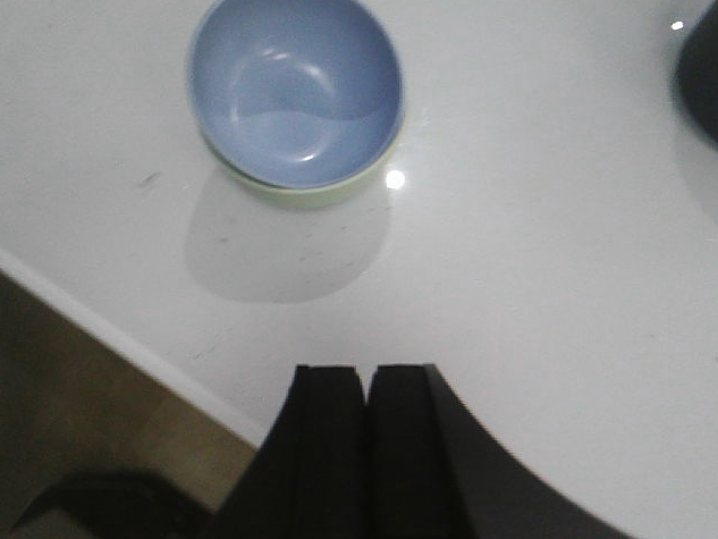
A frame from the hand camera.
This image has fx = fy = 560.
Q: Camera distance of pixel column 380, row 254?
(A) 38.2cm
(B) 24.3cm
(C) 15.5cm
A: (A)
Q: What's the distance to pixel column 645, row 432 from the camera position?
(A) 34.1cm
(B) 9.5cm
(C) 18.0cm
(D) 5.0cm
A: (A)
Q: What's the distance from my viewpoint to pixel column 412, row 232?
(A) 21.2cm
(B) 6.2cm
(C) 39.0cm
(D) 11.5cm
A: (C)
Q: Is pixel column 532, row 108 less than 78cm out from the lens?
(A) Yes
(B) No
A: (A)
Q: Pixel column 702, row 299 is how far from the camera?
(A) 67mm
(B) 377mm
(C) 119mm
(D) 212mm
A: (B)
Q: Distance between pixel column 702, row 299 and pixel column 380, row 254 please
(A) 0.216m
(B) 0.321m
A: (A)
